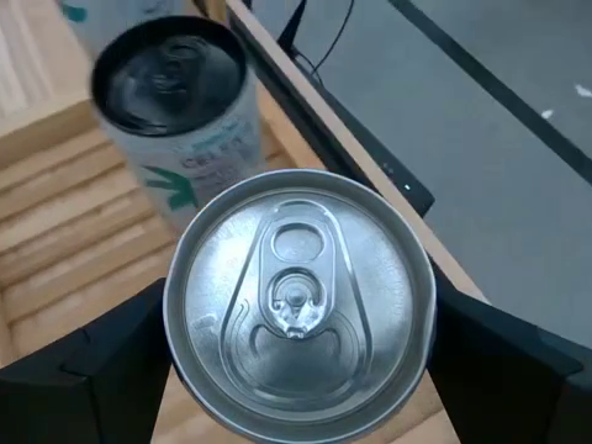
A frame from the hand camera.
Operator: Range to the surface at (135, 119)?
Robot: 12.9 cm.
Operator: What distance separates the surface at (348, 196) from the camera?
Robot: 9.6 cm.
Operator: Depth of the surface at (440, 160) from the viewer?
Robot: 125.8 cm.
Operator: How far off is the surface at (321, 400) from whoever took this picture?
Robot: 8.1 cm.
